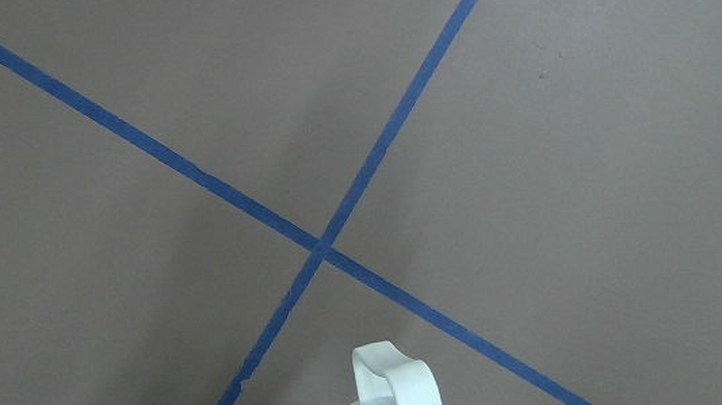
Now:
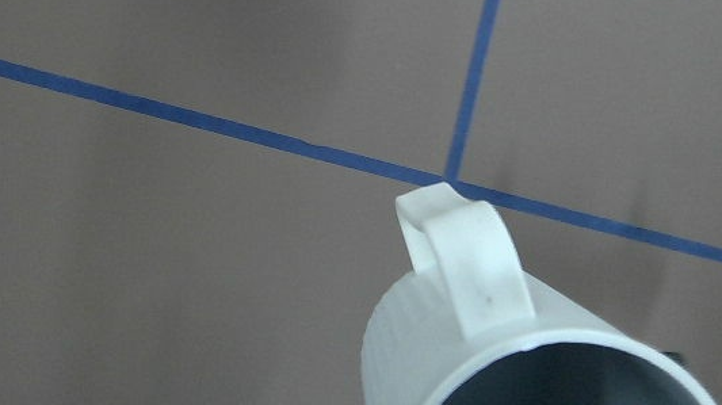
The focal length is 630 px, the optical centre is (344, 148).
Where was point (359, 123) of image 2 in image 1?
[256, 164]
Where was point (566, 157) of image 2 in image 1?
[443, 258]
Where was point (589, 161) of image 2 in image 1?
[464, 268]
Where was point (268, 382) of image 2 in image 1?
[85, 390]
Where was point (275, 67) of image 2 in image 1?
[193, 86]
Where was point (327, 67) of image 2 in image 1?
[241, 102]
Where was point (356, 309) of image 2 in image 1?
[196, 343]
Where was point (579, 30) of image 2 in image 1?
[487, 142]
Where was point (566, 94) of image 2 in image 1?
[460, 198]
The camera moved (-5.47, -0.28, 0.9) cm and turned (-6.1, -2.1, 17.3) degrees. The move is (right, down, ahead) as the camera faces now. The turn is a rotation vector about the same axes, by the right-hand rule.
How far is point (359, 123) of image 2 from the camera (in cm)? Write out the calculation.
Same point in image 1: (256, 164)
Lens distortion: small
With the camera's turn undone = (256, 164) rotated by (6.1, 2.1, -17.3) degrees = (278, 120)
Parallax in x = 278 - 359 = -81 px
Pixels from centre = 278 - 344 = -66 px
Depth = (focal length * move right - pixels from centre * move ahead) / parallax = (630 * (-5.47) - (-66) * 0.9) / (-81) = (-3446.1 - (-59.4)) / (-81) = -3386.7 / (-81) = 41.8 cm
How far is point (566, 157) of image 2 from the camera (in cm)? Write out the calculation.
Same point in image 1: (443, 258)
Lens distortion: small
With the camera's turn undone = (443, 258) rotated by (6.1, 2.1, -17.3) degrees = (484, 154)
Parallax in x = 484 - 566 = -82 px
Pixels from centre = 484 - 344 = 140 px
Depth = (focal length * move right - pixels from centre * move ahead) / parallax = (630 * (-5.47) - 140 * 0.9) / (-82) = (-3446.1 - 126) / (-82) = -3572.1 / (-82) = 43.6 cm
